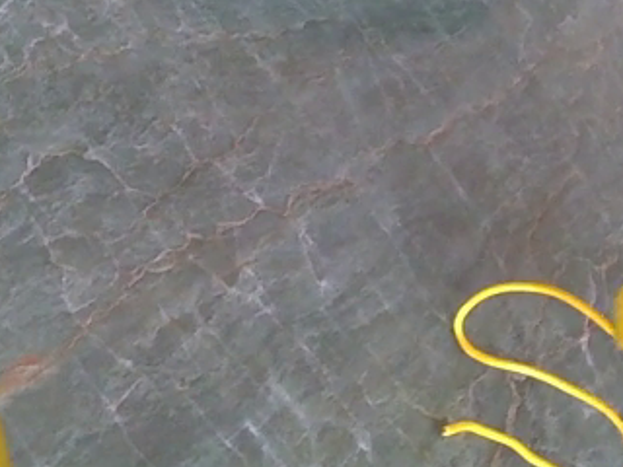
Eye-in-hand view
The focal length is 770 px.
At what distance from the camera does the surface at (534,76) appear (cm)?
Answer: 33.8 cm
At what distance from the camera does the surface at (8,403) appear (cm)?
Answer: 16.9 cm
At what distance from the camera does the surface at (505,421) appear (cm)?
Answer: 25.2 cm
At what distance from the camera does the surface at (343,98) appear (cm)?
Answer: 26.1 cm
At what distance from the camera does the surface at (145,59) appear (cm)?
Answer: 21.9 cm
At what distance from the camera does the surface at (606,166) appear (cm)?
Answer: 34.8 cm
